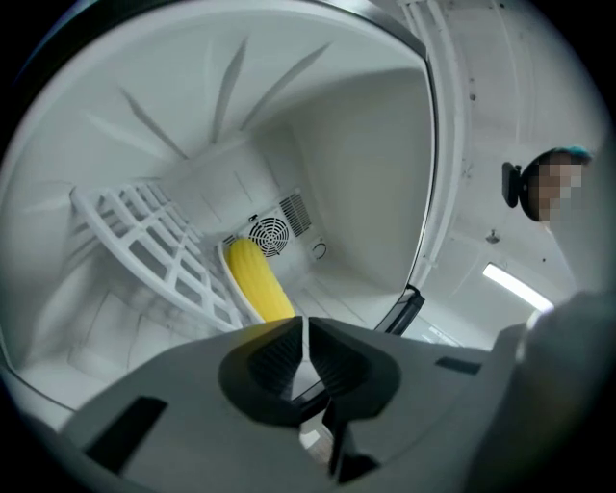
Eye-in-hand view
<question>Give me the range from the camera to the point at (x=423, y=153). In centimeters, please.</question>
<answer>10.1 centimeters</answer>
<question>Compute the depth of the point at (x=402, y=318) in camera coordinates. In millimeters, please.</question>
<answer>239 millimeters</answer>
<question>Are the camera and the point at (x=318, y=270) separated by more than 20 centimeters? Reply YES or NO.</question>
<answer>YES</answer>
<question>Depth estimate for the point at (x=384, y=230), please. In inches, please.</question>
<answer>8.0 inches</answer>
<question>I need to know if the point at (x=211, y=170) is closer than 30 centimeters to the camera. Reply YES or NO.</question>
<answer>YES</answer>
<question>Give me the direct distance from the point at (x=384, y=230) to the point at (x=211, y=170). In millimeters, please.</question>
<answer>264 millimeters</answer>
